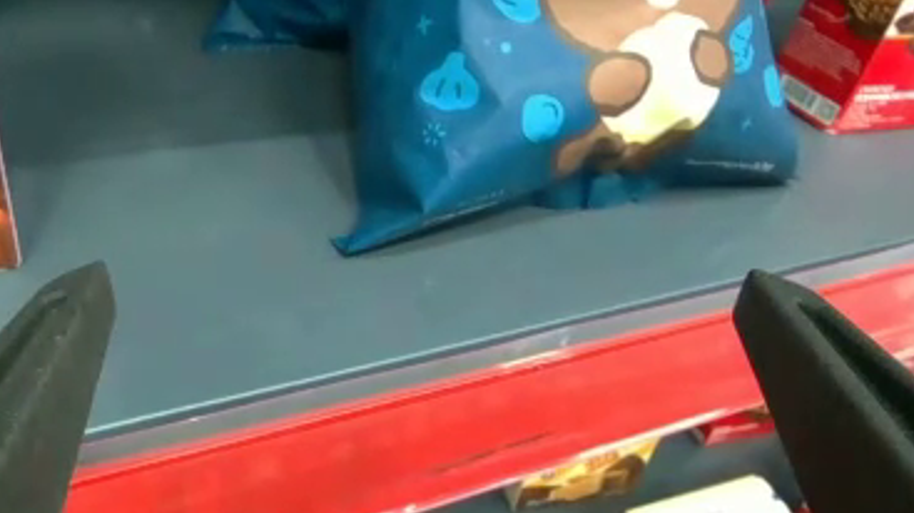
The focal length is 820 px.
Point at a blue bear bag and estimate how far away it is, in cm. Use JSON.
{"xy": [566, 78], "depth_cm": 26.1}
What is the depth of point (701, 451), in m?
0.802
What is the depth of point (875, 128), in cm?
38.9
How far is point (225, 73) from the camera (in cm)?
37.8
